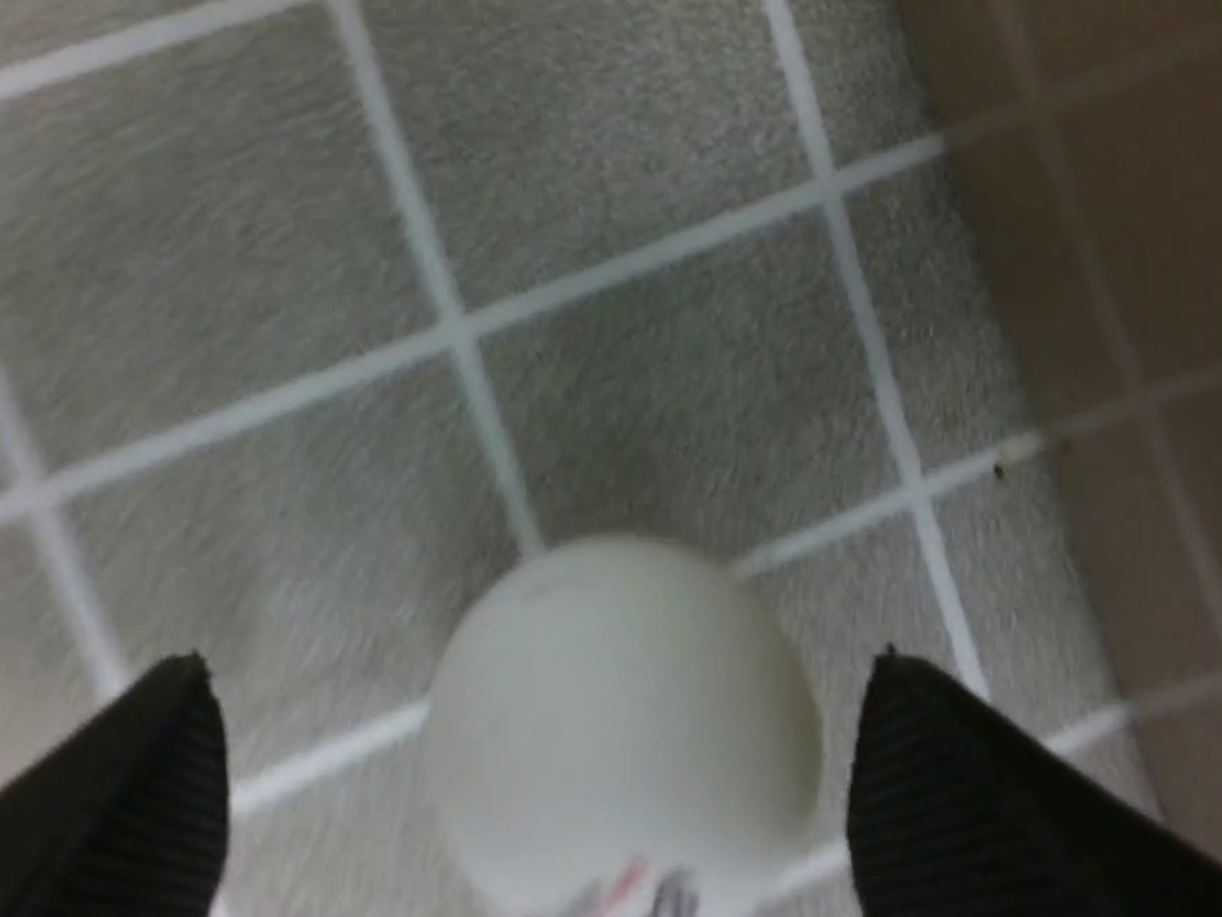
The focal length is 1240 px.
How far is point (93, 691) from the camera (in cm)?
13.4
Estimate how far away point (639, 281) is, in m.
0.144
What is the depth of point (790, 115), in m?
0.146
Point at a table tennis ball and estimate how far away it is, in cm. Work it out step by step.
Position in the image: (622, 732)
Endpoints: (425, 727), (819, 727)
Size in pixels = 819 - 425 = 394 px
Real size: about 3.8 cm
Distance = focal length * real size / size in pixels = 1240 * 3.8 / 394 = 12.0 cm
